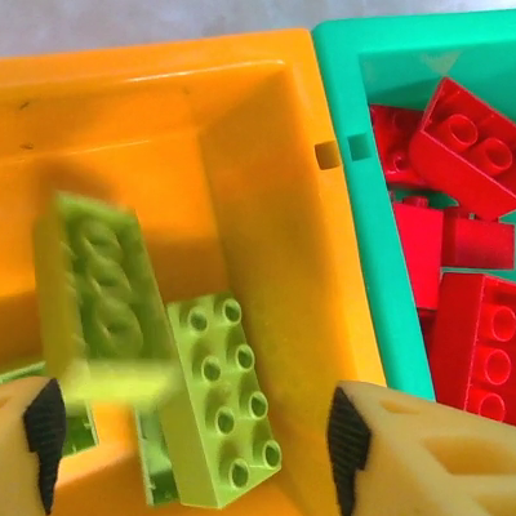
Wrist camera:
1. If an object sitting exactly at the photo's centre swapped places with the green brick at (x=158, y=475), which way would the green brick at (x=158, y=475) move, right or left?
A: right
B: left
A
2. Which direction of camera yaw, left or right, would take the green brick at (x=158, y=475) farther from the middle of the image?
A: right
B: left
A
